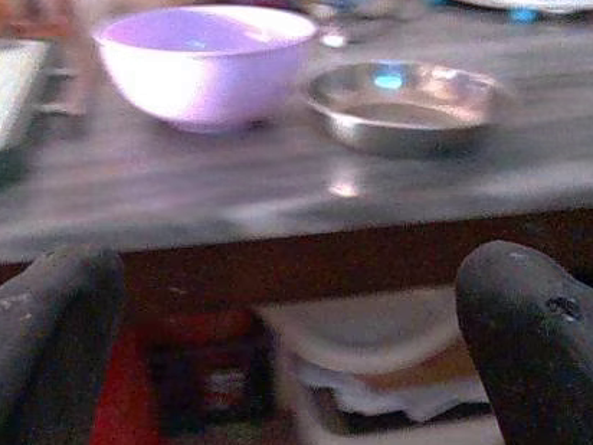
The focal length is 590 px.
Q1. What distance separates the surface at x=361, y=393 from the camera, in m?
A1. approximately 0.78 metres

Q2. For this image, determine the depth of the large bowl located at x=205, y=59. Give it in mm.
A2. approximately 312 millimetres

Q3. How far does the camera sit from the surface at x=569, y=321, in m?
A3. approximately 0.07 metres

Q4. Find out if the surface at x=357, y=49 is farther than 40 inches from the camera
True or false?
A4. false

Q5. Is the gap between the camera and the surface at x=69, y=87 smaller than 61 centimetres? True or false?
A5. true

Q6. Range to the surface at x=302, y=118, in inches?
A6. approximately 16 inches

